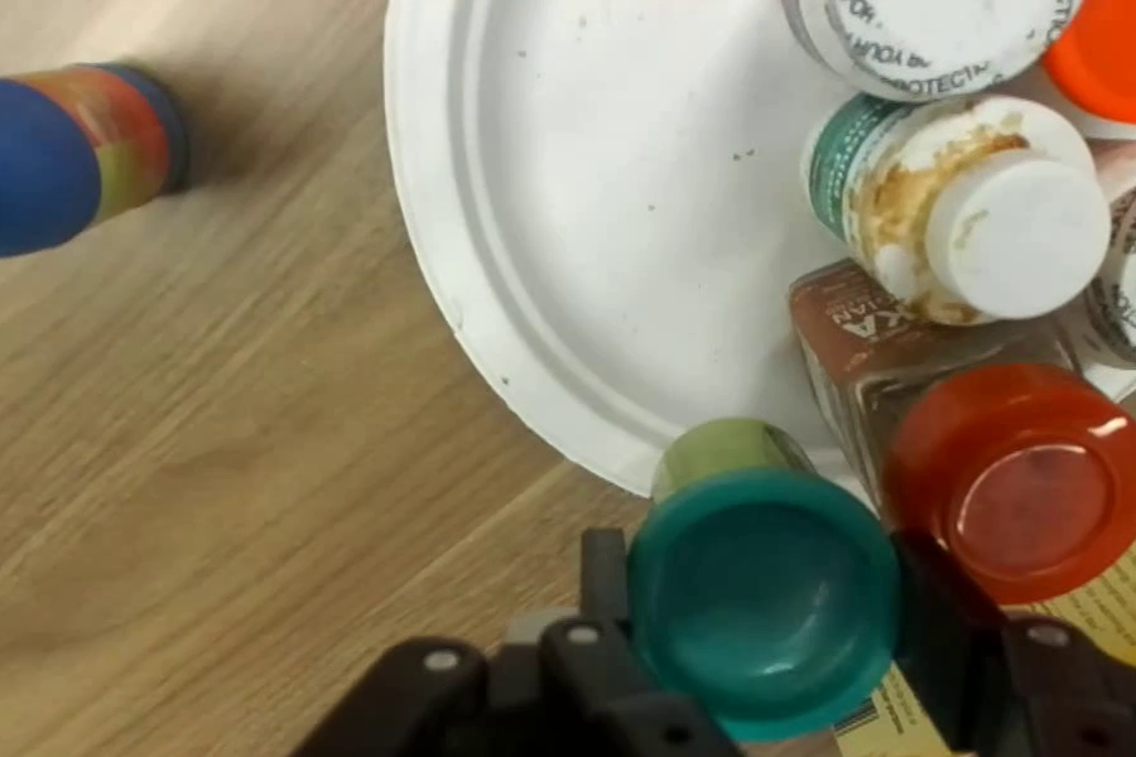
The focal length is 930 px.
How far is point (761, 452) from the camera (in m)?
0.171
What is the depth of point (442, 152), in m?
0.221
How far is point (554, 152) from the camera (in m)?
0.237
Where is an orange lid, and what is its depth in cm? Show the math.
Location: (1021, 477)
Edges: (919, 401), (1123, 553)
Size in pixels = √((1123 - 919)² + (553 - 401)²) = 254 px
Physical size ≈ 4.5 cm
Distance = focal length × physical size / size in pixels = 930 × 4.5 / 254 = 16.5 cm
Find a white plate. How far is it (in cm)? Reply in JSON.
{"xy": [601, 121], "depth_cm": 23.4}
